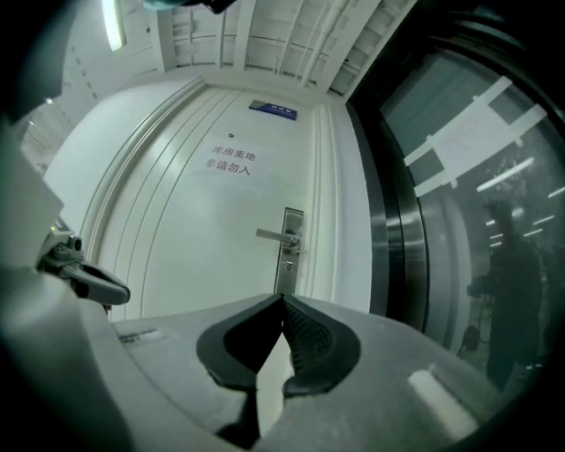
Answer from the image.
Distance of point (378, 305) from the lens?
38.6 centimetres

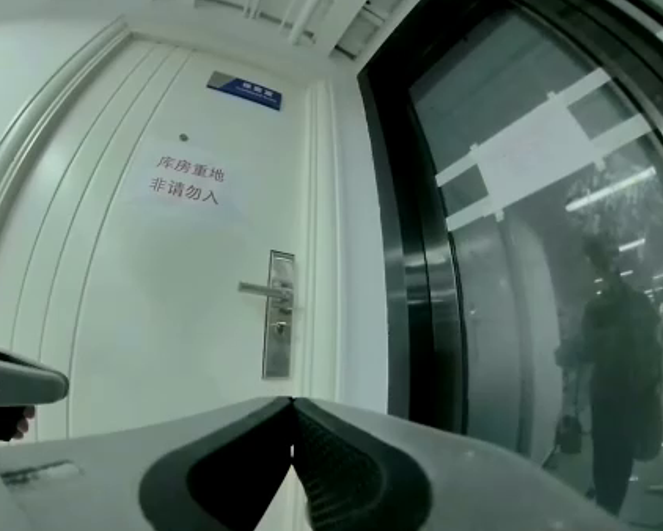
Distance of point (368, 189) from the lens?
84.0 centimetres

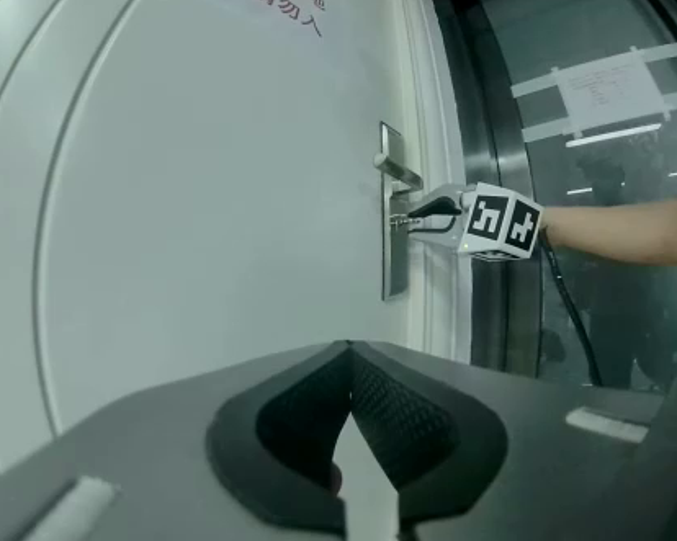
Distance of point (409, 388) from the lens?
7.7 centimetres

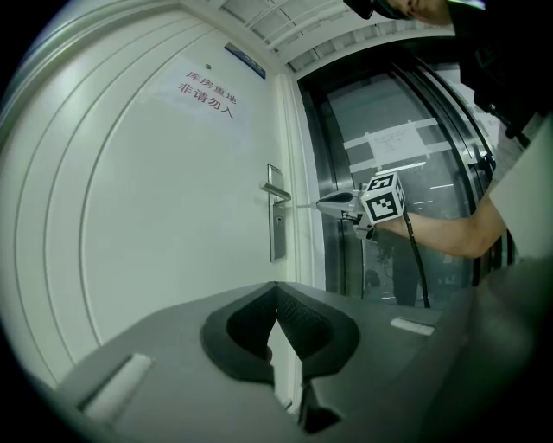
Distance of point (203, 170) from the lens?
25.5 centimetres

